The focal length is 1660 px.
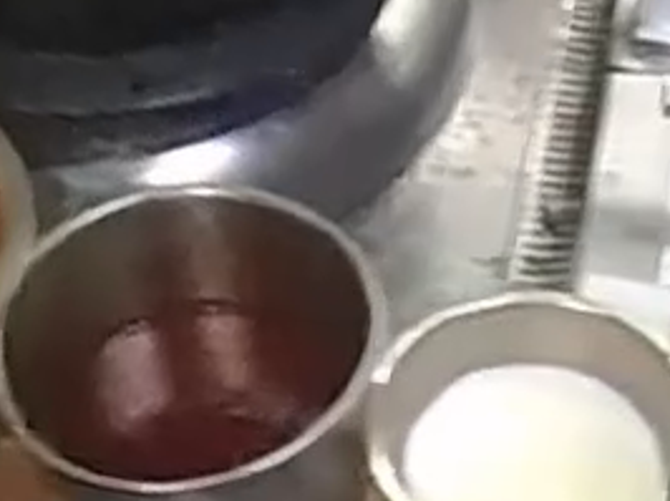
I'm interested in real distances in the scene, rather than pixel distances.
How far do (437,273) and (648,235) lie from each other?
0.166 meters

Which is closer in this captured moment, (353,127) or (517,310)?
(517,310)

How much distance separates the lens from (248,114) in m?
1.068

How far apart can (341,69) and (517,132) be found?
0.154 metres

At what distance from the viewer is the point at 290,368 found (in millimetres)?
970

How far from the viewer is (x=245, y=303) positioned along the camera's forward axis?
937 millimetres

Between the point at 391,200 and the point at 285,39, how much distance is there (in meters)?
0.142

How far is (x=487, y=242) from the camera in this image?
1.120m

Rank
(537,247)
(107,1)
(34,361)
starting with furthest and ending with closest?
1. (537,247)
2. (107,1)
3. (34,361)

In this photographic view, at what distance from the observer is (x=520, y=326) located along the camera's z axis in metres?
0.883

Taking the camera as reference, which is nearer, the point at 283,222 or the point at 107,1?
the point at 283,222

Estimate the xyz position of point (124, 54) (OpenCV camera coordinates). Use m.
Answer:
(-0.127, -0.118, 1.009)

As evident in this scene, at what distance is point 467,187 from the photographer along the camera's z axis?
1.138 m

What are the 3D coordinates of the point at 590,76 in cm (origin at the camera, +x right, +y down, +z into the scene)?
(17.7, -12.0, 115.8)

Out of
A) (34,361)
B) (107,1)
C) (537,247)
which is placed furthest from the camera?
(537,247)

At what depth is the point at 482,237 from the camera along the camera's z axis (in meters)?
1.119

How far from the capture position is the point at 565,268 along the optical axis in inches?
43.28

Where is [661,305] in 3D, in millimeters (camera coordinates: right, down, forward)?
(196, 33, 1000)

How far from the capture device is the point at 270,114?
1.075 metres

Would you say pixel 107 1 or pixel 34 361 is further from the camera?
pixel 107 1

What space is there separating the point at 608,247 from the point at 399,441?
0.341 meters

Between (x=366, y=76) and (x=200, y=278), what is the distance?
235 millimetres

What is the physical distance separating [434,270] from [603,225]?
134mm
